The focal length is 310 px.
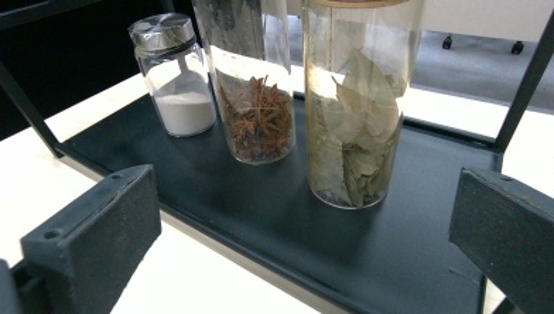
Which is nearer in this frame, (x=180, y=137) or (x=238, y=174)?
(x=238, y=174)

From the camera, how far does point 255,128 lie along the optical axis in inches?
9.97

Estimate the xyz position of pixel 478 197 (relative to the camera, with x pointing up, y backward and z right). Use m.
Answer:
(-0.010, -0.075, 0.049)

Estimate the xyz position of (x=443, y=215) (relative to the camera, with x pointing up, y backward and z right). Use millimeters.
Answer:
(-42, -220, 119)

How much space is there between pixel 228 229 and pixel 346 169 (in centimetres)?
9.6

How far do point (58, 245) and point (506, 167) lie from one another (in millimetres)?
317

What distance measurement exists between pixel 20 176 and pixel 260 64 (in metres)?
0.274

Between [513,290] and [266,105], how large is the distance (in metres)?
0.197

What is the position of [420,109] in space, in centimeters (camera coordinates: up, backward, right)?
(5.3, -34.1, 16.0)

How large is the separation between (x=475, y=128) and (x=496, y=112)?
0.044m

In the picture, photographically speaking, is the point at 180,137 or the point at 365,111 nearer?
the point at 365,111

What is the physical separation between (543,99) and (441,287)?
1780mm

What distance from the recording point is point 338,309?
18.4 centimetres

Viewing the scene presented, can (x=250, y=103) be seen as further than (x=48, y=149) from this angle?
No

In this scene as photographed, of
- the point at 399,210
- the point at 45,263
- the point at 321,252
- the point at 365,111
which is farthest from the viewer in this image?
the point at 399,210

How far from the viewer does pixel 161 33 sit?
0.252 m

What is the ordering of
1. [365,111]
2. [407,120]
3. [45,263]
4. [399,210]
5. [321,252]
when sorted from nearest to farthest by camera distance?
[45,263], [365,111], [321,252], [399,210], [407,120]

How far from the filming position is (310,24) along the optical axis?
0.533 ft

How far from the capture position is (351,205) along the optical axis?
22.8cm

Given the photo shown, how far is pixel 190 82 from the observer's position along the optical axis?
285 mm

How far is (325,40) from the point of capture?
15.9 cm

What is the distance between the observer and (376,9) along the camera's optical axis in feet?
0.462

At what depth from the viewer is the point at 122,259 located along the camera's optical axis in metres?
0.067
